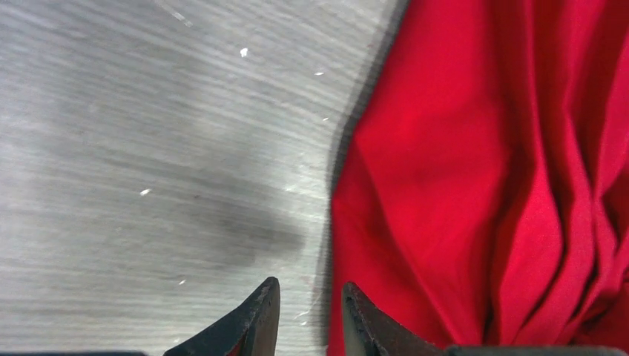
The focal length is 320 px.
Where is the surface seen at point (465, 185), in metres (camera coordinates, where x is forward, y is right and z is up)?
(0.180, 0.085, -0.003)

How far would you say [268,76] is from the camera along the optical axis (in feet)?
0.461

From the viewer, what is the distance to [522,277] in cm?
20.6

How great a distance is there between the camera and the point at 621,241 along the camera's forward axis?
0.770 ft

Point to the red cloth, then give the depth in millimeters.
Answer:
[482,170], 182 millimeters

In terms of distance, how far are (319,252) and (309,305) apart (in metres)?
0.039

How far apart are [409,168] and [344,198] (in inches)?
1.46

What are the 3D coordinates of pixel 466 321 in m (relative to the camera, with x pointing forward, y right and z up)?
(0.206, 0.099, -0.091)

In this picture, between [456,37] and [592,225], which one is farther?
[592,225]

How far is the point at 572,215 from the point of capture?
0.205 meters

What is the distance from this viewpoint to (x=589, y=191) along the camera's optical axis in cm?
20.8

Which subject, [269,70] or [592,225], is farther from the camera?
[592,225]

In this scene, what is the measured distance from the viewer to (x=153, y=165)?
13.5 cm

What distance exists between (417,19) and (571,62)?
9.6cm

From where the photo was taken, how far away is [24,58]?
0.349 feet

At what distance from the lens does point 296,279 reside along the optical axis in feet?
0.620

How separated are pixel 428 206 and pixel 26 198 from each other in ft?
0.592
